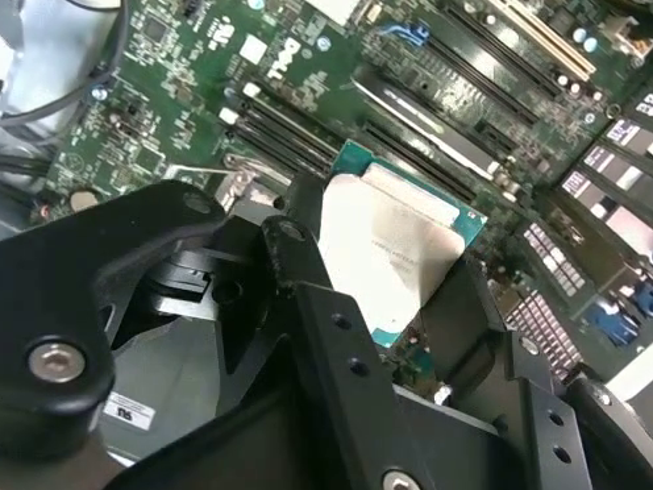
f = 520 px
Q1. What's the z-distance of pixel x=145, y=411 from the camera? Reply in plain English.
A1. The camera is 30.6 cm from pixel x=145, y=411.

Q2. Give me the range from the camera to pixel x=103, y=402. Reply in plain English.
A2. It's roughly 6.2 cm from the lens.

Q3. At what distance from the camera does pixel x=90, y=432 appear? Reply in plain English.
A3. 6.3 cm from the camera.

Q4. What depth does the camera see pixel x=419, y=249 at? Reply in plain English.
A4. About 14.5 cm.

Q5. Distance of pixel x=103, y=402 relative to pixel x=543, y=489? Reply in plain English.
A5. My estimate is 6.1 cm.

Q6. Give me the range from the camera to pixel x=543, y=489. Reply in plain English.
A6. About 7.2 cm from the camera.

